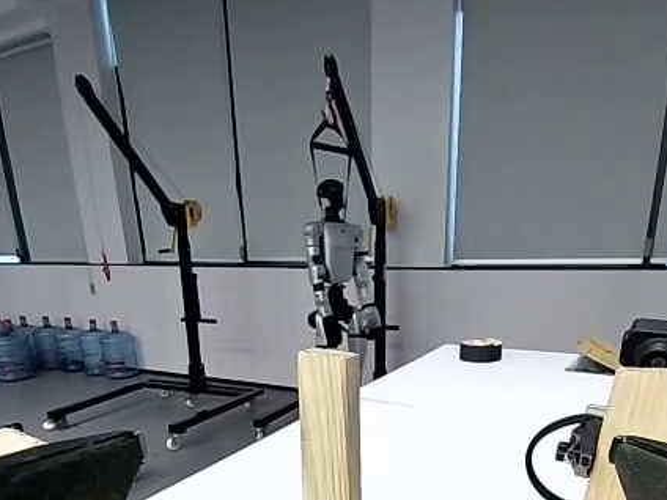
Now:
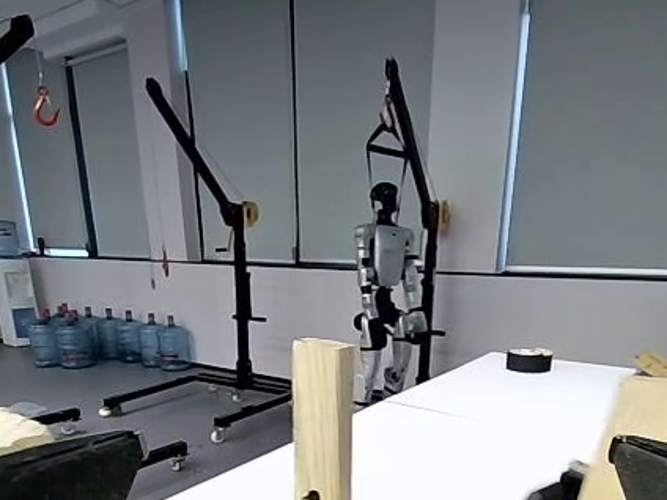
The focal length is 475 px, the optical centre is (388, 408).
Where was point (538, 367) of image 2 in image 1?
[489, 356]
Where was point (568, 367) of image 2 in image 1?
[517, 355]
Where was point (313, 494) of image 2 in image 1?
moved
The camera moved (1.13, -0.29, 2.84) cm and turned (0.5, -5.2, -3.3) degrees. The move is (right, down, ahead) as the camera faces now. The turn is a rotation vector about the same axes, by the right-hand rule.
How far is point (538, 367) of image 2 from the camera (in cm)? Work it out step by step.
In image 1: (489, 356)
Lens distortion: small
With the camera's turn undone = (489, 356) rotated by (-0.5, 5.2, 3.3) degrees = (538, 366)
Shift in y = 366 - 367 = -1 px, too small to triangulate
Depth by eye ≈ 107.1 cm
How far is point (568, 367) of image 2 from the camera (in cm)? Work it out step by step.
In image 1: (517, 355)
Lens distortion: small
With the camera's turn undone = (517, 355) rotated by (-0.5, 5.2, 3.3) degrees = (567, 367)
Shift in x = 567 - 568 = -1 px, too small to triangulate
Depth by eye ≈ 114.6 cm
